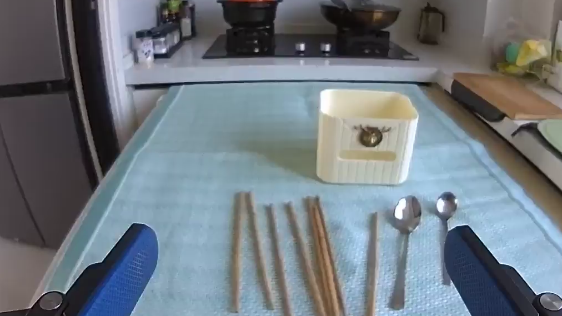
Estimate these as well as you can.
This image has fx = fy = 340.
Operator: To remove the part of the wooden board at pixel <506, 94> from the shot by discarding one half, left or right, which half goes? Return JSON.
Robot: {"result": "right"}
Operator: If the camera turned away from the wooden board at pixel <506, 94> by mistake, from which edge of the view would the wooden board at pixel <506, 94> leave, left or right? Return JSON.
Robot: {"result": "right"}
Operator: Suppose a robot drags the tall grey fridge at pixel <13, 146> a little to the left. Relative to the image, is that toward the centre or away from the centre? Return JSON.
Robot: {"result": "away from the centre"}
